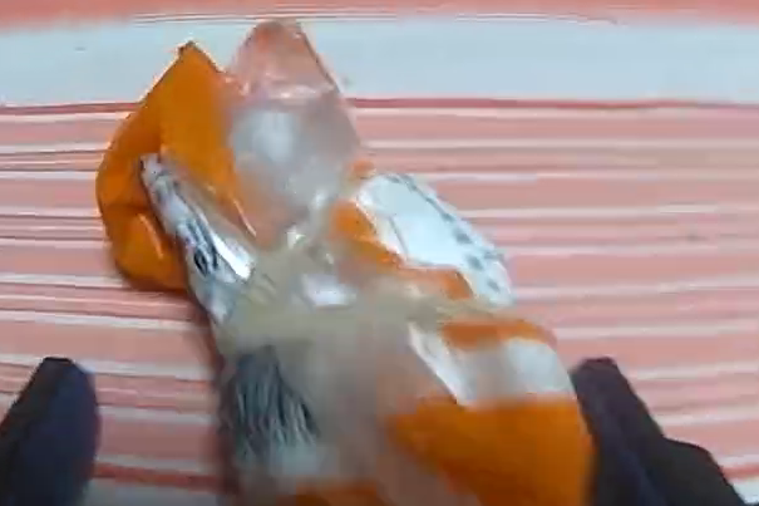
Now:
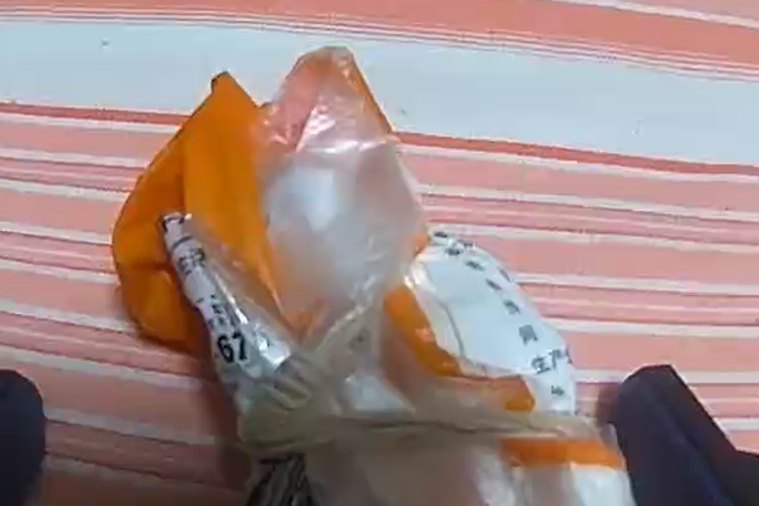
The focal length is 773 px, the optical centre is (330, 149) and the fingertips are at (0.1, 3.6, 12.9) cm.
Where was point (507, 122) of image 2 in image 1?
[445, 82]
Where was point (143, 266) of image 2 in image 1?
[125, 209]
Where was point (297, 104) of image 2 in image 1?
[253, 65]
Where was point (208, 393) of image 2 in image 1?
[200, 332]
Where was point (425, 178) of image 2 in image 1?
[372, 134]
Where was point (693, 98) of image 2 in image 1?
[619, 45]
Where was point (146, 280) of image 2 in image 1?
[128, 224]
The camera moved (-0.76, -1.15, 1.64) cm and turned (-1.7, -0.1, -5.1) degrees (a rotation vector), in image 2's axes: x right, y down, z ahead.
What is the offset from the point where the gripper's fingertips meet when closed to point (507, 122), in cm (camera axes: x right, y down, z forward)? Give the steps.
Match in image 1: (445, 82)
Lens distortion: small
Without the rotation = (445, 82) rotated by (1.7, 0.1, 5.1) degrees = (453, 69)
Disparity in x = 453 - 507 = -54 px
Pixels from centre = 453 - 330 = 123 px
Depth = (focal length * move right - pixels from centre * move ahead) / disparity = (773 * (-0.76) - 123 * 1.64) / (-54) = (-587.48 - 201.72) / (-54) = -789.2 / (-54) = 14.6 cm
Right of the camera = (x - centre x) * depth / focal length = (507 - 330) * 14.6 / 773 = 3.3 cm
Down from the camera = (y - centre y) * depth / focal length = (122 - 149) * 14.6 / 773 = -0.5 cm
Offset = (right, down, depth) - fingertips = (3.3, -0.5, 14.6) - (0.1, 3.6, 12.9) = (3.2, -4.1, 1.7) cm
Between the fingers? no
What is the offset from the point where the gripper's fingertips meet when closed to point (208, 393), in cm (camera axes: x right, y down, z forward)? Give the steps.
Match in image 1: (200, 332)
Lens distortion: small
Without the rotation = (200, 332) rotated by (1.7, 0.1, 5.1) degrees = (188, 296)
Disparity in y = 296 - 393 = -97 px
Pixels from centre = 296 - 149 = 147 px
Depth = (focal length * move down - pixels from centre * move ahead) / disparity = (773 * (-1.15) - 147 * 1.64) / (-97) = (-888.95 - 241.08) / (-97) = -1130.03 / (-97) = 11.6 cm
Right of the camera ~ -1.9 cm
Down from the camera ~ 3.8 cm
Offset = (right, down, depth) - fingertips = (-1.9, 3.8, 11.6) - (0.1, 3.6, 12.9) = (-2.0, 0.2, -1.3) cm
Between the fingers? maybe
